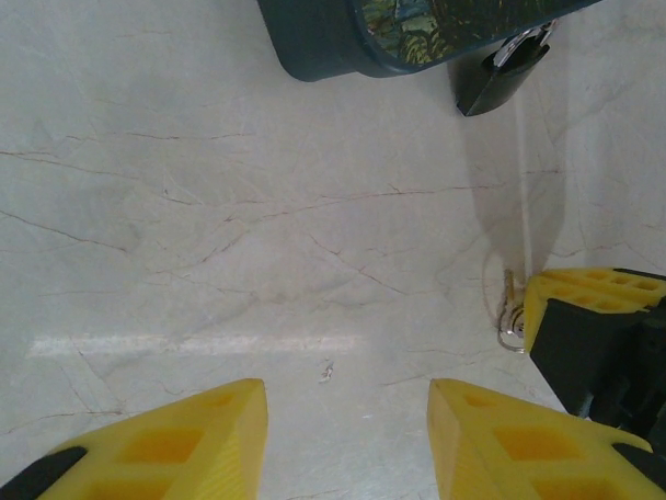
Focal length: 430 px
Q1. Rotate the picture 90 degrees clockwise: which edge, bottom or top, is the padlock near (498,75) now closer to?
A1. bottom

Q2. If a banner gradually covered the image from the bottom up, which of the key near (509,292) or the padlock near (498,75) would be hidden first?
A2. the key

Q3. Turning the photo 90 degrees so its left edge becomes the bottom, would the padlock near (498,75) be above or below the gripper?
A3. above

Q4. Suppose the image were accidentally flipped left-to-right. On which side of centre would the key near (509,292) then be, left or right?
A4. left

